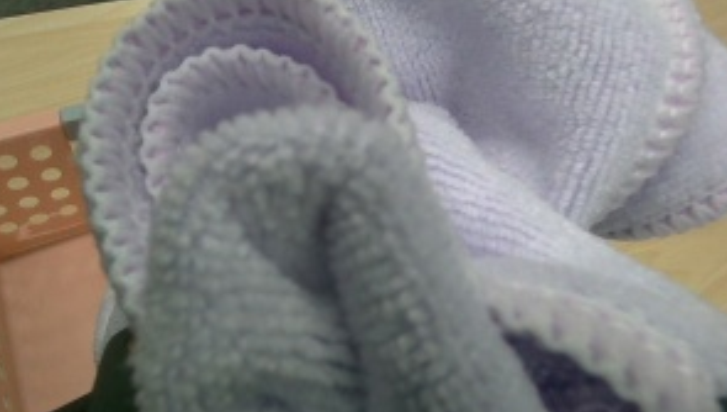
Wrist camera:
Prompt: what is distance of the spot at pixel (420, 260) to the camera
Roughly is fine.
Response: Looks like 5 cm.

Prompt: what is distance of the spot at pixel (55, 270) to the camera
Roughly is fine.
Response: Looks like 28 cm.

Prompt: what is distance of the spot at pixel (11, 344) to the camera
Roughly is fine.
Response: Looks like 26 cm.

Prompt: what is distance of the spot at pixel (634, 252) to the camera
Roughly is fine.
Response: Looks like 37 cm.

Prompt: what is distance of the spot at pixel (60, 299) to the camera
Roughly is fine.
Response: Looks like 27 cm.

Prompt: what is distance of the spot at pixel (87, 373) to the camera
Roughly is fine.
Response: Looks like 26 cm.

